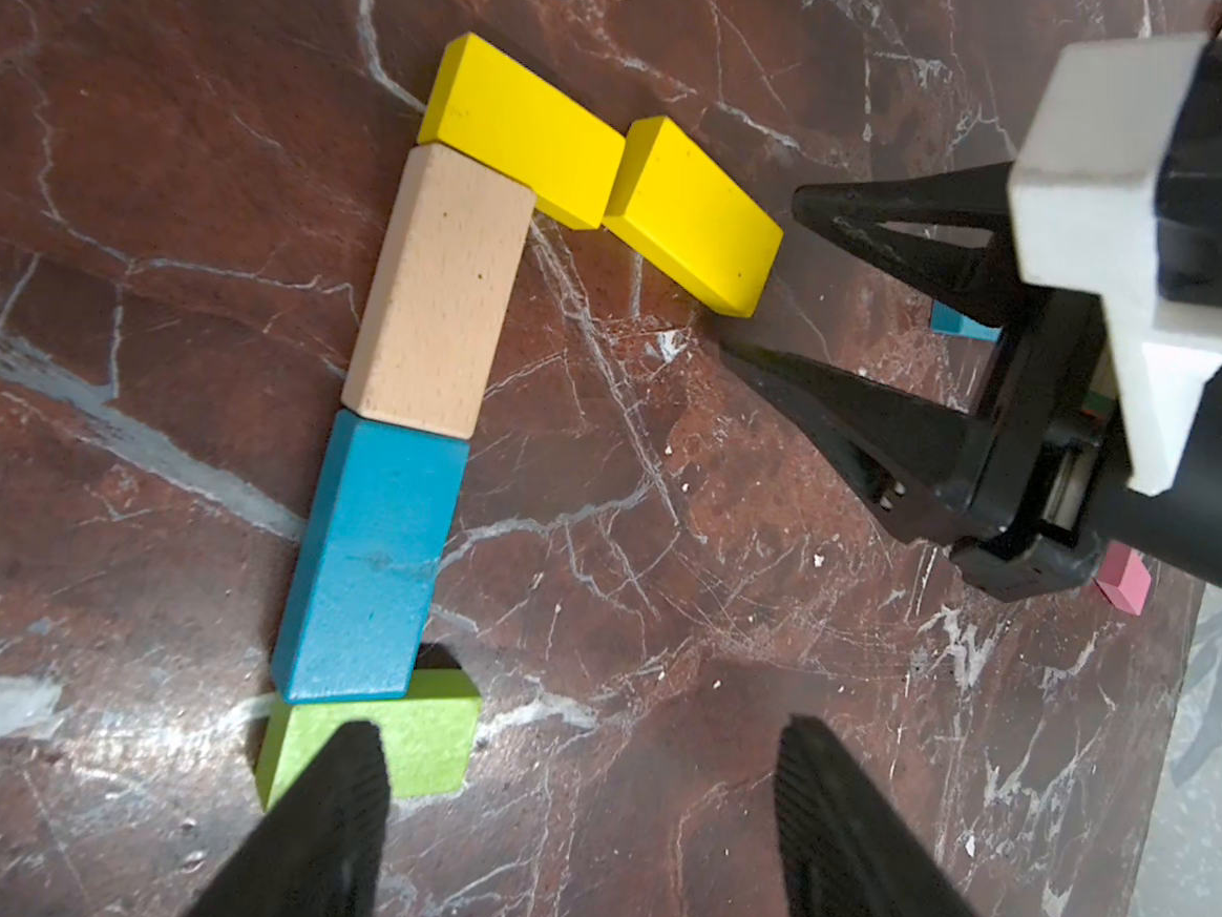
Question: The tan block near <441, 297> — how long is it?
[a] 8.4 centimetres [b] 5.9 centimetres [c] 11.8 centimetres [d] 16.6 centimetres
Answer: [b] 5.9 centimetres

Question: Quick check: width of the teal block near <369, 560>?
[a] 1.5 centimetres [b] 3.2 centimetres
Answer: [b] 3.2 centimetres

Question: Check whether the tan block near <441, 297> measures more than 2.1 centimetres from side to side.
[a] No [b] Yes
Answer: [b] Yes

